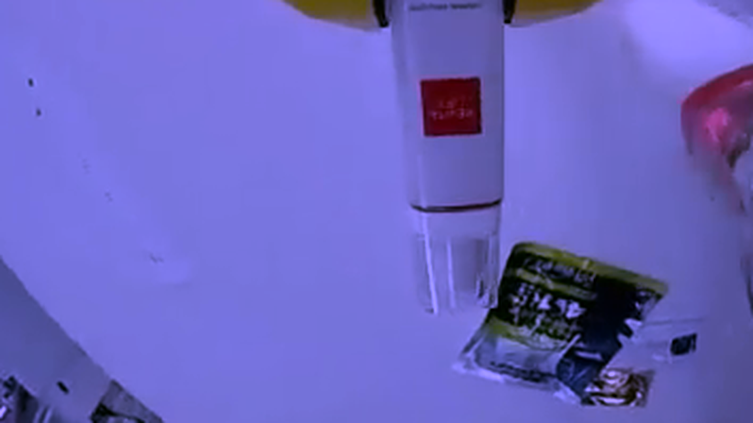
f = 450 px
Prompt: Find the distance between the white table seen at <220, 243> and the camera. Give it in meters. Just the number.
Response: 0.347

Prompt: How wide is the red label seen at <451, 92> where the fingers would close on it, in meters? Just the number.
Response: 0.015

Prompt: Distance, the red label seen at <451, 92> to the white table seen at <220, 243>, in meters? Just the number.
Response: 0.308

